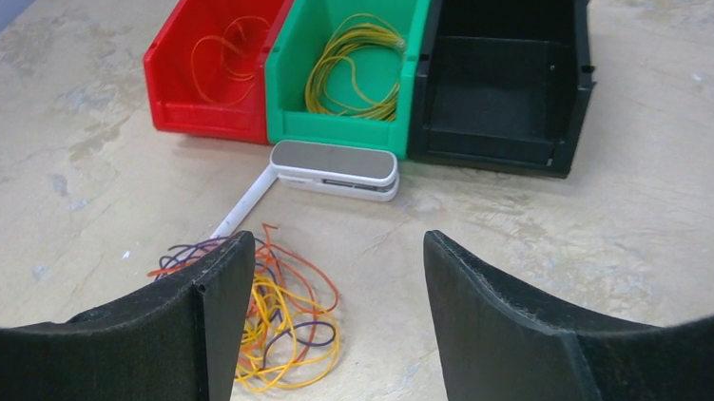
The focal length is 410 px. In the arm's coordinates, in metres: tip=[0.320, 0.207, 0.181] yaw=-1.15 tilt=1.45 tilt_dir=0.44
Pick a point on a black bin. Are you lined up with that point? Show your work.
Black bin: at (504, 71)
Going straight down, the gripper lands at: (381, 343)
Error right in the image ~ 0.131 m
Error up in the image ~ 0.243 m
Image right, in the arm's axes = (cos(yaw), sin(yaw)) = (cos(-1.15), sin(-1.15)) = (0.408, -0.913)
Image up, in the arm's axes = (-sin(yaw), cos(yaw)) = (0.913, 0.408)
Move = error right * image right + error up * image up = 0.131 * (0.408, -0.913) + 0.243 * (0.913, 0.408) = (0.275, -0.020) m
Goal = tip + move = (0.320, 0.207) + (0.275, -0.020) = (0.595, 0.187) m
Distance to move = sqrt(0.275**2 + (-0.020)**2) = 0.276 m
Lined up (within 0.02 m)? 0.276 >= 0.02, so no
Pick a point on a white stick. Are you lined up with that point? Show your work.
White stick: at (265, 180)
Going straight down, the gripper lands at: (381, 343)
Error right in the image ~ -0.094 m
Error up in the image ~ 0.140 m
Image right, in the arm's axes = (cos(yaw), sin(yaw)) = (cos(-1.15), sin(-1.15)) = (0.408, -0.913)
Image up, in the arm's axes = (-sin(yaw), cos(yaw)) = (0.913, 0.408)
Move = error right * image right + error up * image up = -0.094 * (0.408, -0.913) + 0.140 * (0.913, 0.408) = (0.089, 0.143) m
Goal = tip + move = (0.320, 0.207) + (0.089, 0.143) = (0.409, 0.350) m
Distance to move = sqrt(0.089**2 + 0.143**2) = 0.168 m
Lined up (within 0.02 m)? 0.168 >= 0.02, so no
